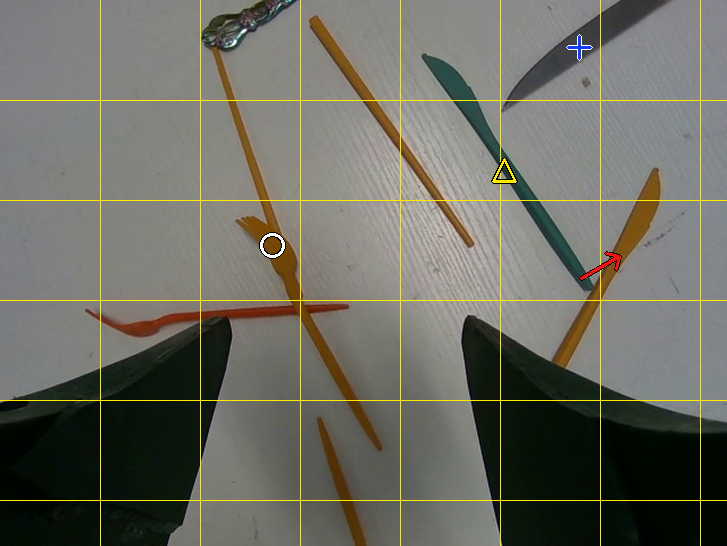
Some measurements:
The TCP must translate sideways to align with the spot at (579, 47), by 14.6 cm right.
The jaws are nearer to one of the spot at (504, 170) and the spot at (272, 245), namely the spot at (272, 245).
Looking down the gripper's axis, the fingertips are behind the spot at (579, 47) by 22.0 cm.
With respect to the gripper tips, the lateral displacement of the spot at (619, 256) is 17.1 cm right.
